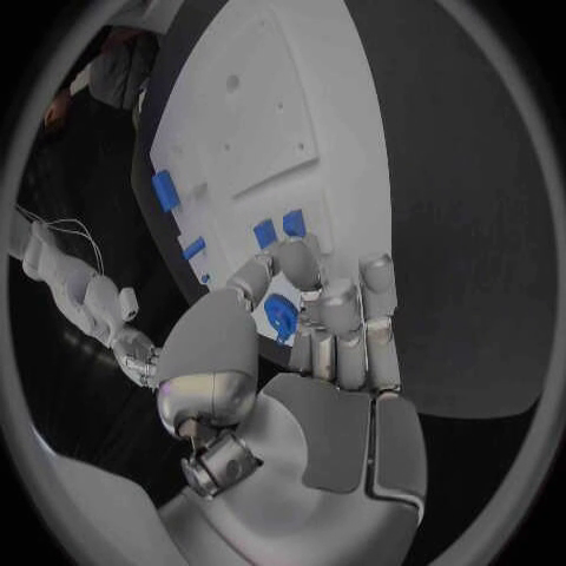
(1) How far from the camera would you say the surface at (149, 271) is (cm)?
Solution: Roughly 64.1 cm from the viewpoint.
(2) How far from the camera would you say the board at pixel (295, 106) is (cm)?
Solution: Roughly 8.8 cm from the viewpoint.
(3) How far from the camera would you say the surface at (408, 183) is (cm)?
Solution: Roughly 8.6 cm from the viewpoint.
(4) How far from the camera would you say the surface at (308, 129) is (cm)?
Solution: Roughly 9.4 cm from the viewpoint.
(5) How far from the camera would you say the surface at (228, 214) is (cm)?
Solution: Roughly 19.3 cm from the viewpoint.
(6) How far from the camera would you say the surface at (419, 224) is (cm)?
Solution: Roughly 9.5 cm from the viewpoint.
